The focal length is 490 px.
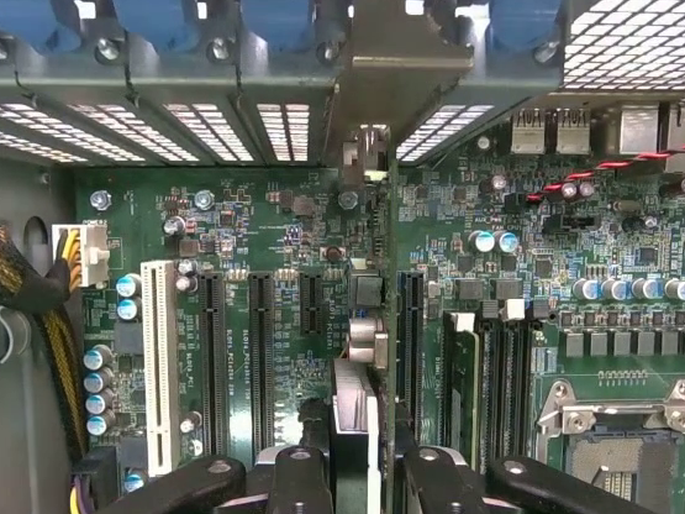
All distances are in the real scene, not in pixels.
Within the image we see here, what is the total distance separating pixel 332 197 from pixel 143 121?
0.095m

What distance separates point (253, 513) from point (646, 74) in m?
0.166

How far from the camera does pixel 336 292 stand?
20.3 cm

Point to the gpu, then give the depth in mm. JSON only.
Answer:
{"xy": [354, 431], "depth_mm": 117}

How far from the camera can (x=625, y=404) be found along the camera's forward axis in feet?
0.688

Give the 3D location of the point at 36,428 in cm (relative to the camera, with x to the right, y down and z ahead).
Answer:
(-11.4, 6.4, 17.3)

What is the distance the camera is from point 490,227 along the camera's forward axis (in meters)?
0.207

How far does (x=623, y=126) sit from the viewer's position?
0.593 feet

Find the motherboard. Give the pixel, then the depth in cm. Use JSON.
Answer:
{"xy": [303, 245], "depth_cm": 20.1}

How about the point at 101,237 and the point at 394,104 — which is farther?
the point at 101,237

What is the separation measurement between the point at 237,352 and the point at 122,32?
0.454ft

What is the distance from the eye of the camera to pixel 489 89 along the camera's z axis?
0.323 ft

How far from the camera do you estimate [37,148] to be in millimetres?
147

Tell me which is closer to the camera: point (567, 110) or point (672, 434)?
point (567, 110)

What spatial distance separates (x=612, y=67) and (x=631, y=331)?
116 millimetres

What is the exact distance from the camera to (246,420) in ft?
0.659

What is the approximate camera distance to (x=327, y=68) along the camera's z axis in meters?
0.093

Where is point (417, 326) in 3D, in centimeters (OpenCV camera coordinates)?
(3.0, 2.8, 19.8)

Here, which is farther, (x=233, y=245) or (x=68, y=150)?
(x=233, y=245)
